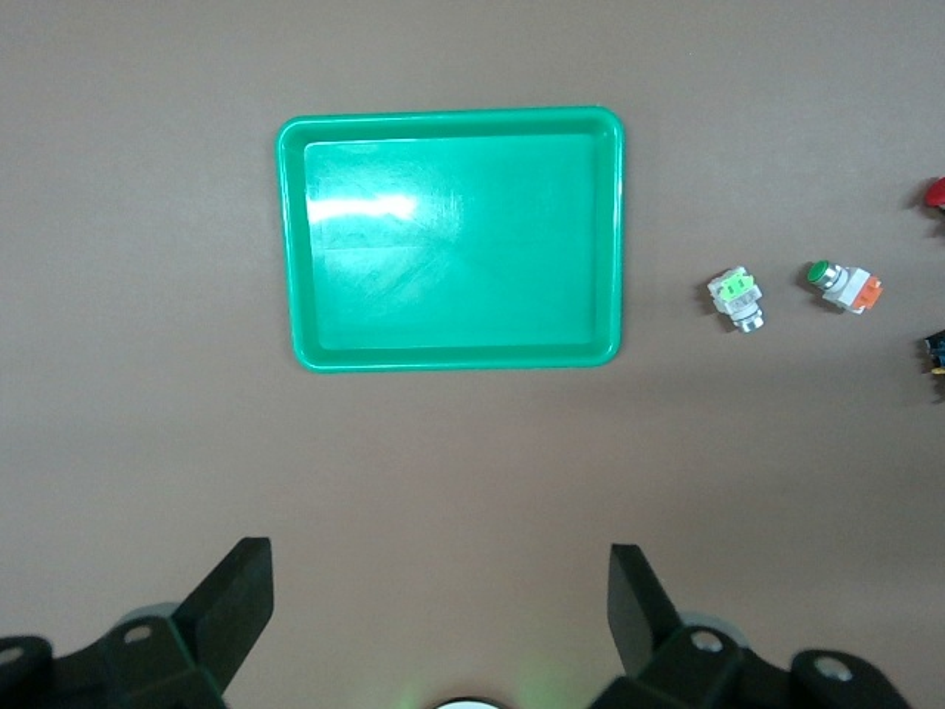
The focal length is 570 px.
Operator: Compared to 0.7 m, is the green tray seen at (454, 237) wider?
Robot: nope
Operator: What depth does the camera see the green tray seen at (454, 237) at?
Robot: 59 cm
